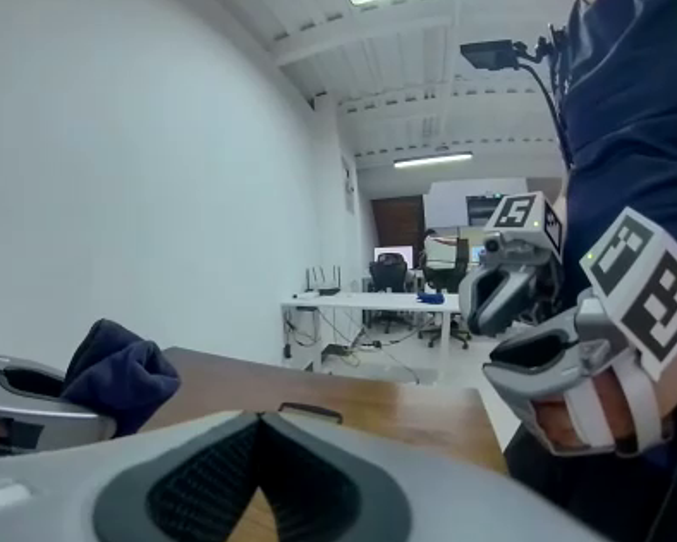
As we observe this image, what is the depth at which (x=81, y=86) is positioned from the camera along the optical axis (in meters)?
0.503

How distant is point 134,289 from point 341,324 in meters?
1.904

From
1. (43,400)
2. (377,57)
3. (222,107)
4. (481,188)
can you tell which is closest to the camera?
(43,400)

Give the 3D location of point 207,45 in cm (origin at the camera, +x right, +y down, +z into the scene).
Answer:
(-69.6, -140.7, 117.6)

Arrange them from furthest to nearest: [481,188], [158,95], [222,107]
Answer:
[481,188], [222,107], [158,95]

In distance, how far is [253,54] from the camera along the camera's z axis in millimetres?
1687

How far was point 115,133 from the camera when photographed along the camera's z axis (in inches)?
25.31

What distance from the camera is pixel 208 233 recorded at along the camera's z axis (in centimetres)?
105.2

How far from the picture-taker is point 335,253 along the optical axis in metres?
2.446

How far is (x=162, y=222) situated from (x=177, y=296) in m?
0.292

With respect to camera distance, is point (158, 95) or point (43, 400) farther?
point (158, 95)

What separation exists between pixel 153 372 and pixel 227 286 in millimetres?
1054

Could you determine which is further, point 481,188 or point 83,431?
point 481,188

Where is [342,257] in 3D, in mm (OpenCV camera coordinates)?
(42, -127, 2442)

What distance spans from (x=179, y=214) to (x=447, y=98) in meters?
3.661

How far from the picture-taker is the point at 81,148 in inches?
20.43

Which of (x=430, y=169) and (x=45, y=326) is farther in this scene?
(x=430, y=169)

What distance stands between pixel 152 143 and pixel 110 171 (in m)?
0.246

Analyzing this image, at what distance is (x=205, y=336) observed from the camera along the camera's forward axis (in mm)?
949

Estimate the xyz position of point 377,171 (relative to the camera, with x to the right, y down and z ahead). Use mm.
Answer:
(674, -1626, 4287)

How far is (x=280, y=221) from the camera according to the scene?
173.5 cm

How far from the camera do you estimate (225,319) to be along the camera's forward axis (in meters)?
1.086

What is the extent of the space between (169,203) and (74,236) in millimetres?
410
